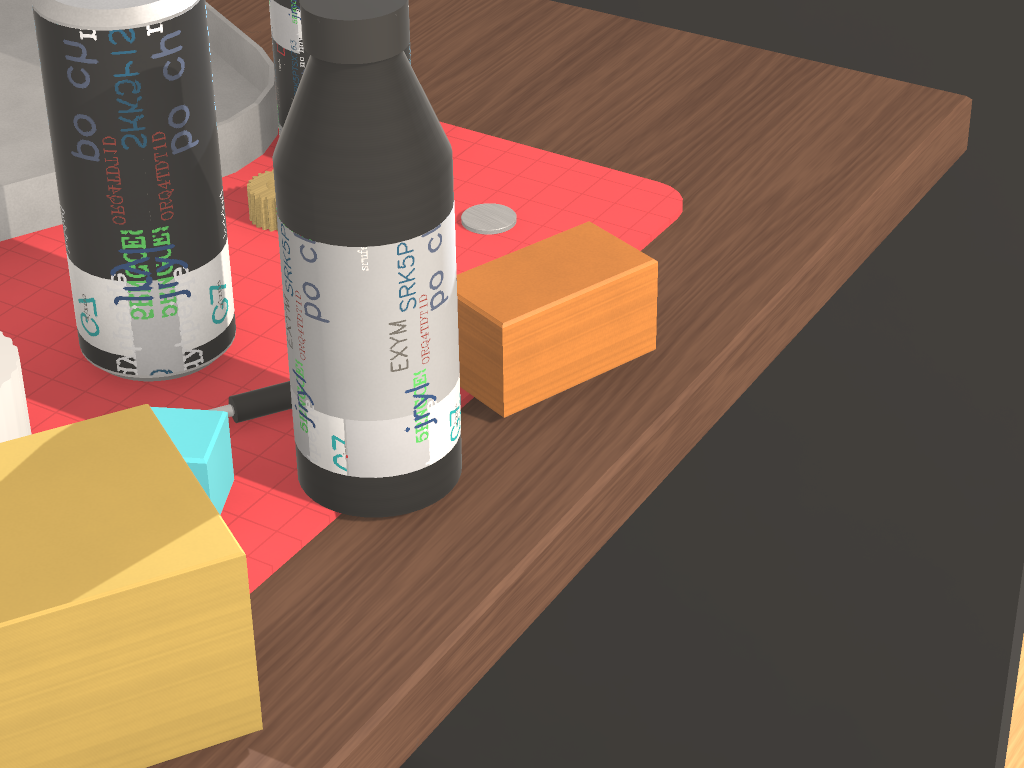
The distance between the lens and the block at pixel [554, 317] is 28.6 inches.
Looking through the camera, the point at [764, 655] is about 52.9 inches away.
In this photo, of the point at [76, 635] and the coin at pixel [488, 218], the one closer to the camera is the point at [76, 635].
The vector from the coin at pixel [488, 218] to the bottle at pixel [368, 268] has a length of 8.0 inches.
Measured from the camera, the bottle at pixel [368, 268] is 25.3 inches away.
Along the camera's viewing axis, the point at [106, 663] is 22.6 inches out.
